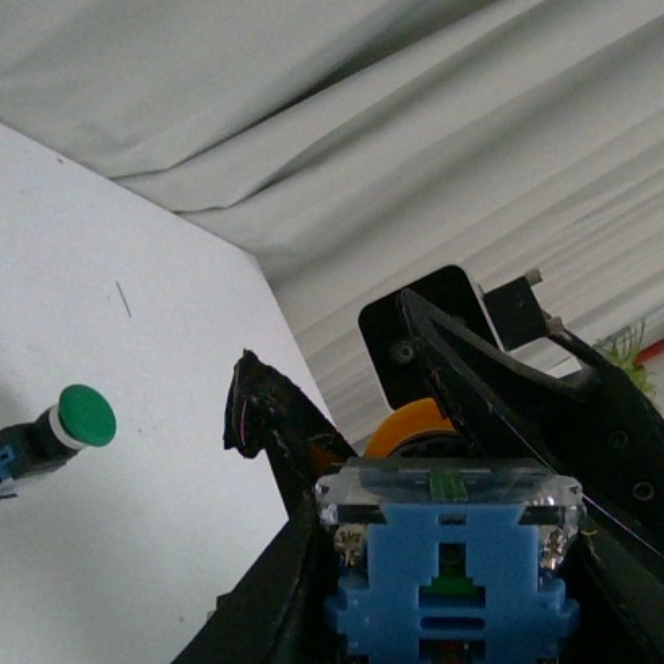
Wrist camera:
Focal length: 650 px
How far is the green button from me, looking through this camera? Roughly is fine. Tell me briefly.

Its depth is about 35 cm.

2 cm of clearance, enough for the green button?

no

